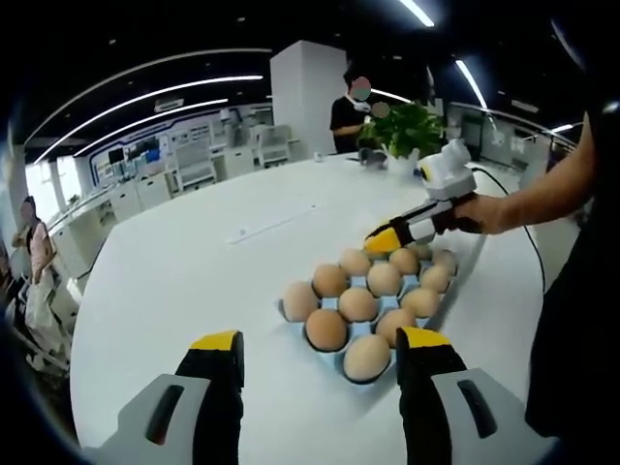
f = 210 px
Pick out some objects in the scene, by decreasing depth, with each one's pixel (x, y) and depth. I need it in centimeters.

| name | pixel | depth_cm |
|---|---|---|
| green potted plant | [409, 133] | 64.7 |
| brown egg | [355, 263] | 26.3 |
| brown egg | [446, 258] | 25.5 |
| brown egg | [406, 262] | 25.0 |
| brown egg | [328, 279] | 23.9 |
| brown egg | [383, 278] | 22.8 |
| brown egg | [437, 277] | 22.1 |
| brown egg | [299, 300] | 21.7 |
| brown egg | [356, 303] | 20.1 |
| brown egg | [423, 302] | 19.1 |
| brown egg | [325, 329] | 18.2 |
| brown egg | [393, 320] | 17.7 |
| blue egg carton | [334, 360] | 16.2 |
| brown egg | [368, 356] | 14.9 |

